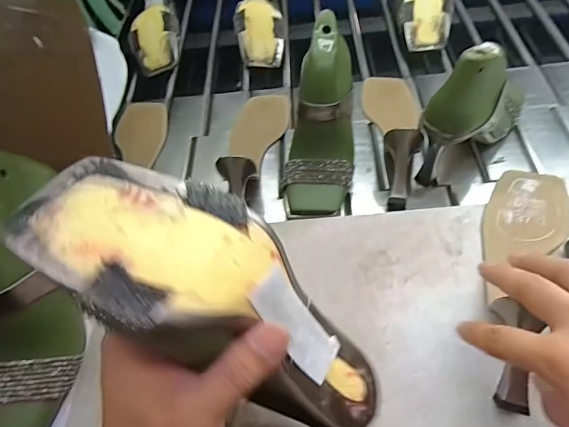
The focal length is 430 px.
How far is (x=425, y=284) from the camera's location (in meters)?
0.394

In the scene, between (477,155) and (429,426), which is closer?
(429,426)

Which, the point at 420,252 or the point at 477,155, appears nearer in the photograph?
the point at 420,252

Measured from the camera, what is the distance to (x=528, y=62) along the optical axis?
0.667 metres

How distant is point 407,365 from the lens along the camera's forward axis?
353 millimetres

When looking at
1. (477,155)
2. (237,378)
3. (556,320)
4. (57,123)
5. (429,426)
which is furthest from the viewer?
(477,155)

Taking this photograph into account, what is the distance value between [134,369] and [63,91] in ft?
0.934

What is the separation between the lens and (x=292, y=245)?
1.406 ft

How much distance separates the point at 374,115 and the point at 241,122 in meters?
0.193

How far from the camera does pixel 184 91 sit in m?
0.795

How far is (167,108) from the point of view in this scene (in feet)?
2.183

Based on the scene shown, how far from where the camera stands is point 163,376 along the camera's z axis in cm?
20.9

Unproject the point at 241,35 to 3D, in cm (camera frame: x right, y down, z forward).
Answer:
(-7.0, -29.3, 70.9)

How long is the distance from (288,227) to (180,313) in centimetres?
26.4

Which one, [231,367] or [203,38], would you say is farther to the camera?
[203,38]

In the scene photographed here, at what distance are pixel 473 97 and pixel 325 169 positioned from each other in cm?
17.5

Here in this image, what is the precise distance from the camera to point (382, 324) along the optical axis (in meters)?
0.375

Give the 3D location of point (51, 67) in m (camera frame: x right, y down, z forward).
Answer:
(-0.202, -0.126, 0.373)

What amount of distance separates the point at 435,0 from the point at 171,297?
684 mm

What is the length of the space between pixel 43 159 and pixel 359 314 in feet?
1.094

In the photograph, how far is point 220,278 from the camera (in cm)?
20.0

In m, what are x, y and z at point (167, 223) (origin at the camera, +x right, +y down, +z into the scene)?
(-0.056, 0.005, 0.204)

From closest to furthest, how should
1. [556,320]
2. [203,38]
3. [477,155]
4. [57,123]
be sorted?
[556,320], [57,123], [477,155], [203,38]
